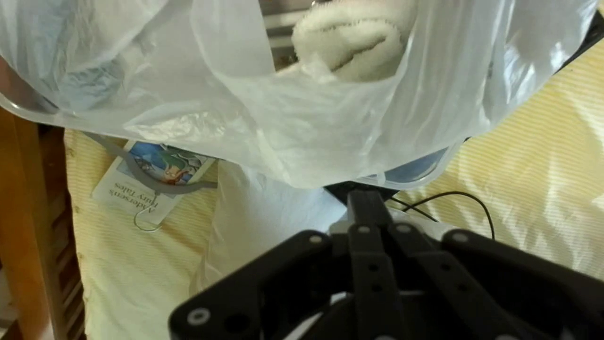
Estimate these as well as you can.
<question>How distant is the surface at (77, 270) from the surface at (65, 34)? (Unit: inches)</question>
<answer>It comes to 28 in.</answer>
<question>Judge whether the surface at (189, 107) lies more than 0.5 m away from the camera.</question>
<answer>nope</answer>
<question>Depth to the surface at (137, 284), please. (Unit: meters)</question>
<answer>I'd estimate 0.74 m.</answer>
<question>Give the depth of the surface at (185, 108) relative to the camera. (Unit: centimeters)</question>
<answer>About 24 cm from the camera.</answer>
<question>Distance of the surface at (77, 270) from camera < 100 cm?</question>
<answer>yep</answer>
